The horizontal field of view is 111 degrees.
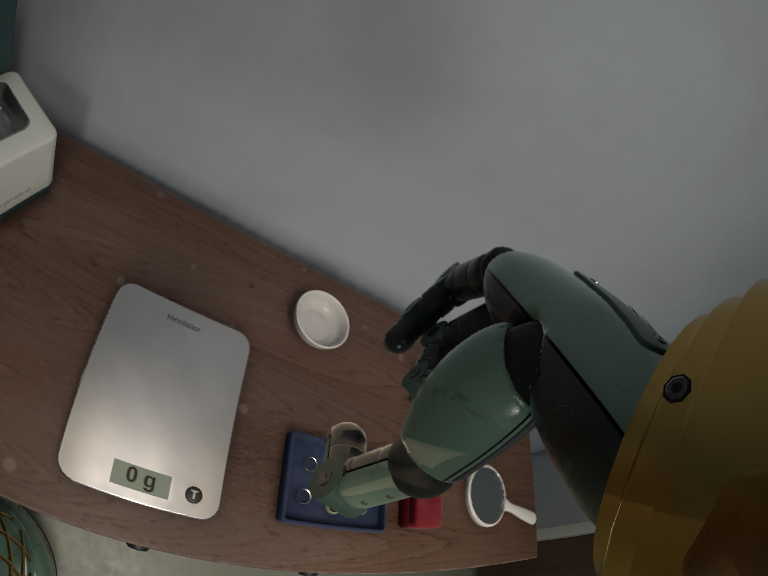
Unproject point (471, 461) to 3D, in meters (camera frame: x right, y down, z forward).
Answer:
(0.019, 0.038, 0.079)

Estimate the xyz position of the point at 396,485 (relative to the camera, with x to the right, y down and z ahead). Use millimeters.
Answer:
(3, 49, 90)

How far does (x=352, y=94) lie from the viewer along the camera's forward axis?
0.38 meters

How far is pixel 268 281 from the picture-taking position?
52.6 cm

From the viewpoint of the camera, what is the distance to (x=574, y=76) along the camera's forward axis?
339mm

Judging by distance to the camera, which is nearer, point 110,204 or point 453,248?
point 110,204

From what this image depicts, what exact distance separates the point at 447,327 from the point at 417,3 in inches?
12.35

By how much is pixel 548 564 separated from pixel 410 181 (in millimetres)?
1633

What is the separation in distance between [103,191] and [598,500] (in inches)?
21.45

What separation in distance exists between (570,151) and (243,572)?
1.31 meters

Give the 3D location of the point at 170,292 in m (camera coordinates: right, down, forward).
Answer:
(-0.251, 0.005, 0.419)

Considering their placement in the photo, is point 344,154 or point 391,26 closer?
point 391,26

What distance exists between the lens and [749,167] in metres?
0.38

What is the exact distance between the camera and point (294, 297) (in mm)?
544

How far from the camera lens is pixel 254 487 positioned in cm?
38.3

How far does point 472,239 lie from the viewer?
1.796ft

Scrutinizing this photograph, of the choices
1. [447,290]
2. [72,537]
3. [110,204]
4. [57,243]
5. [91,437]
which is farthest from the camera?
[72,537]

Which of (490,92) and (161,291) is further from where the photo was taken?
(161,291)

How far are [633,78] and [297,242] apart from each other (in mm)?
490

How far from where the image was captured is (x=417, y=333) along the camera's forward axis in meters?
0.16

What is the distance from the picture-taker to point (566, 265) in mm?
580

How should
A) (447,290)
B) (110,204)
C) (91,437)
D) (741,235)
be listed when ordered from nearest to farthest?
1. (447,290)
2. (91,437)
3. (110,204)
4. (741,235)

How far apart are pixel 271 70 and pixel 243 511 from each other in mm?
466
